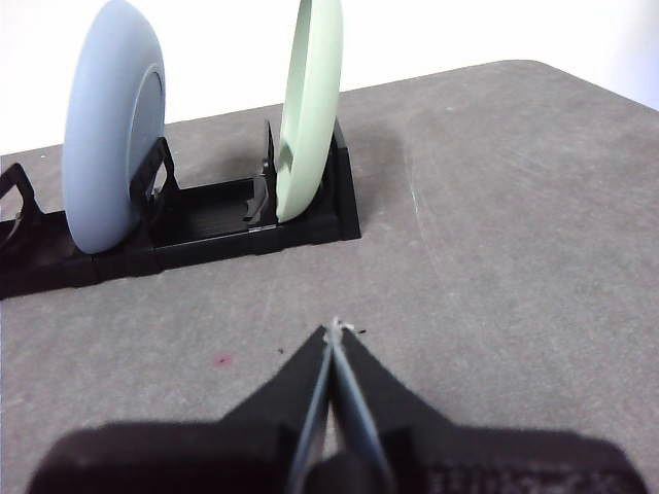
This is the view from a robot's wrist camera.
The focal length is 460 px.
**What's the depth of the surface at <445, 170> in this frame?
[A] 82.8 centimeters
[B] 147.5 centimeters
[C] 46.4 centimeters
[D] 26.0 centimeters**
[C]

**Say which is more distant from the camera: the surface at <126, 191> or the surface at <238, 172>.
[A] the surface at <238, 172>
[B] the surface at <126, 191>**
[A]

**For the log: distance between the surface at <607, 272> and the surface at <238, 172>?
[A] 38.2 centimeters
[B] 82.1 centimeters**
[A]

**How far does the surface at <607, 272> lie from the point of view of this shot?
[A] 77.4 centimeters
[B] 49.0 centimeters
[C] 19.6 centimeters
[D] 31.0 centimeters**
[D]

